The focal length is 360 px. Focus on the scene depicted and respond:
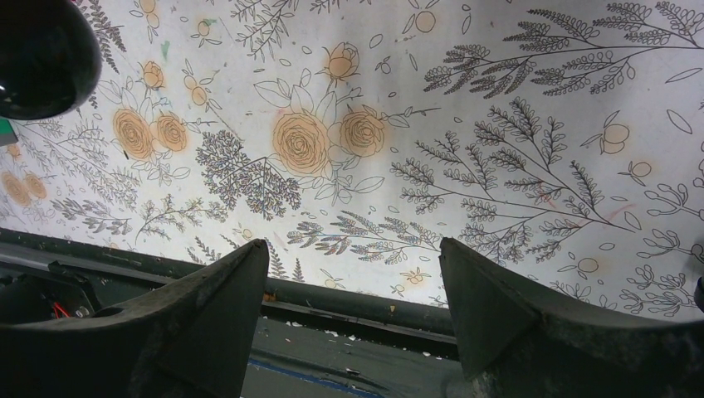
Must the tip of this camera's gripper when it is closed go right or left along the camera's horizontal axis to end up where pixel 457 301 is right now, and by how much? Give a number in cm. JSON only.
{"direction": "right", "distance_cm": 3.6}

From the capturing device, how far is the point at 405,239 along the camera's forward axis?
0.724 feet

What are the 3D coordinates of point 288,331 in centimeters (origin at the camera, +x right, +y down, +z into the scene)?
(-5.6, 10.8, 30.1)

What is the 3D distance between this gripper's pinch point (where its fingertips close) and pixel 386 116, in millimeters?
80

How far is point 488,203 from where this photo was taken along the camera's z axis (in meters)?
0.192

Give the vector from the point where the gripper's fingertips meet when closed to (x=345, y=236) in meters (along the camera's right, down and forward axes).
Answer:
(-0.006, 0.004, 0.088)

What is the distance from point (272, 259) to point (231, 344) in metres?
0.168

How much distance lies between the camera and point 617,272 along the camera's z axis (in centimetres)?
18.2

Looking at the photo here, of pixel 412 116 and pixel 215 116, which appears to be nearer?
pixel 412 116

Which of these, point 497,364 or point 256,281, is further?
point 256,281

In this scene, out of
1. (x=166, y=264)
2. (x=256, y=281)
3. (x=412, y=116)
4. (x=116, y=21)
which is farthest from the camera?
(x=166, y=264)

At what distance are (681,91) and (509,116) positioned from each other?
0.064m

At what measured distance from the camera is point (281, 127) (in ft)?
0.723

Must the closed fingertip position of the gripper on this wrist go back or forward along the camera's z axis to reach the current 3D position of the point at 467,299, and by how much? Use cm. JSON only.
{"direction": "back", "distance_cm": 3.5}

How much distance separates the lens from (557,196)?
17.7 cm

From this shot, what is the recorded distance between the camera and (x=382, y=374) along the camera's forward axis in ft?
0.914

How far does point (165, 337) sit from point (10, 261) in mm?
540

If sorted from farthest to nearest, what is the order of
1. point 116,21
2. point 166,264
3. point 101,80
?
point 166,264, point 101,80, point 116,21

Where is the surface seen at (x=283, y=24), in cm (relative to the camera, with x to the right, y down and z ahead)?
(-3.9, -9.7, 19.3)

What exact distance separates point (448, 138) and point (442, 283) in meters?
0.092

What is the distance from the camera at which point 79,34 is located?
0.075 m

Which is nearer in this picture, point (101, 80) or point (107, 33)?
point (107, 33)

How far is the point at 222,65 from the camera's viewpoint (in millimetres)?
218

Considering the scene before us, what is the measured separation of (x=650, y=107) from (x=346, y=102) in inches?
5.45

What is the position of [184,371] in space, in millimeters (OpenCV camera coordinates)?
(-38, 37, 78)

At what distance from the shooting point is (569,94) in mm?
158

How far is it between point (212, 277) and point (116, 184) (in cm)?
26.8
